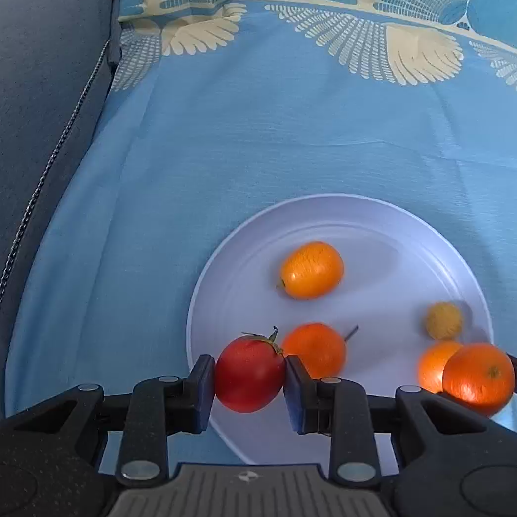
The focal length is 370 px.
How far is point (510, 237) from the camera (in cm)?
26.1
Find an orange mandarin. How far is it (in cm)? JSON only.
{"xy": [479, 378], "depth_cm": 13.7}
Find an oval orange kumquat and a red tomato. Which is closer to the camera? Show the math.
Oval orange kumquat: pixel (312, 269), depth ≈ 22.0 cm
Red tomato: pixel (250, 376), depth ≈ 13.1 cm
Compare the depths: 13.1 < 22.0
Closer: red tomato
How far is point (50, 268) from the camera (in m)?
0.247
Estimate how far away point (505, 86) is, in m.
0.346
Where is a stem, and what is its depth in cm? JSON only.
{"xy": [352, 332], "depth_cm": 22.5}
